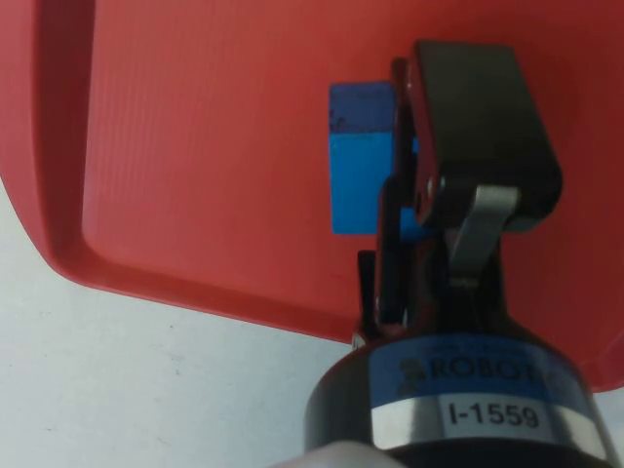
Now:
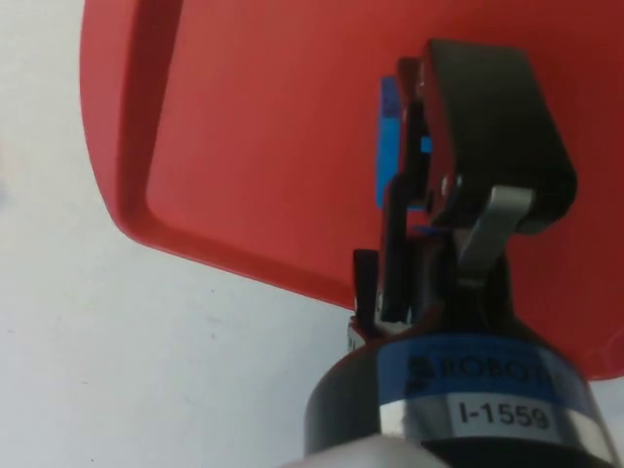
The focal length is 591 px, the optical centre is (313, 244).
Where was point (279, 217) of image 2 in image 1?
[236, 245]
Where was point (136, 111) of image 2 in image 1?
[53, 137]
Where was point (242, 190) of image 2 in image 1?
[190, 218]
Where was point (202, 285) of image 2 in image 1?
[159, 324]
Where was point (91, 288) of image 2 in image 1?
[36, 334]
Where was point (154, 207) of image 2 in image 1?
[93, 242]
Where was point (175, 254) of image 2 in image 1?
[122, 294]
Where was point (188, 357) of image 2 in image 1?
[154, 402]
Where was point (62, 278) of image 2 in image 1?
[3, 325]
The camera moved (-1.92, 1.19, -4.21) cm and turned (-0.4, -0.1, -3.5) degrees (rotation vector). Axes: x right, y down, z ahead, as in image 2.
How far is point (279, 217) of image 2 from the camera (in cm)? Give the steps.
In image 1: (236, 245)
Lens distortion: small
Corrected for the turn = (236, 245) rotated by (0.4, 0.1, 3.5) degrees = (237, 236)
Parallax in x = 237 − 279 = -42 px
Pixels from centre = 237 − 313 = -76 px
Depth = (focal length × move right − pixels from centre × move ahead) / parallax = (591 × (-1.92) − (-76) × (-4.21)) / (-42) = (-1134.72 − 319.96) / (-42) = -1454.68 / (-42) = 34.6 cm
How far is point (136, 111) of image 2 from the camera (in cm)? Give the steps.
In image 1: (53, 137)
Lens distortion: small
Corrected for the turn = (53, 137) rotated by (0.4, 0.1, 3.5) degrees = (61, 117)
Parallax in x = 61 − 136 = -75 px
Pixels from centre = 61 − 313 = -252 px
Depth = (focal length × move right − pixels from centre × move ahead) / parallax = (591 × (-1.92) − (-252) × (-4.21)) / (-75) = (-1134.72 − 1060.92) / (-75) = -2195.64 / (-75) = 29.3 cm
